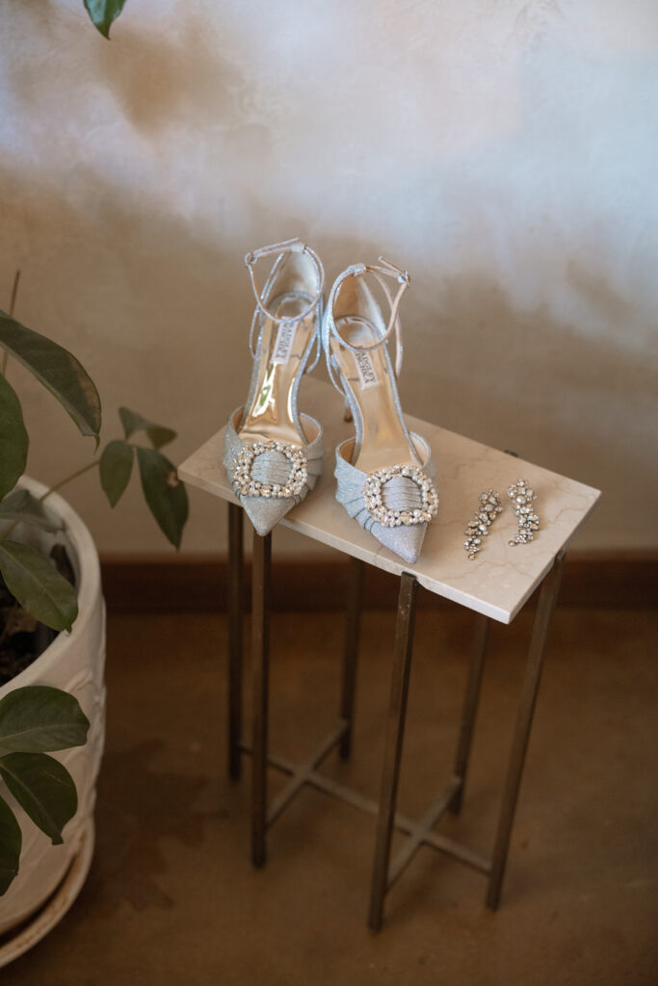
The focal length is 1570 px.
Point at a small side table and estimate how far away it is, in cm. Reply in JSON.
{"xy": [431, 571], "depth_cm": 107.4}
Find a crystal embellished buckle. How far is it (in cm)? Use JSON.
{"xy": [400, 515], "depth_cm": 107.2}
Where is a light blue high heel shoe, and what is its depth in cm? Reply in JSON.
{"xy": [376, 411], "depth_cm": 115.9}
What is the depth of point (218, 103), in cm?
126.8
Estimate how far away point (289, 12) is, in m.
1.227
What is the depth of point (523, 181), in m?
1.302
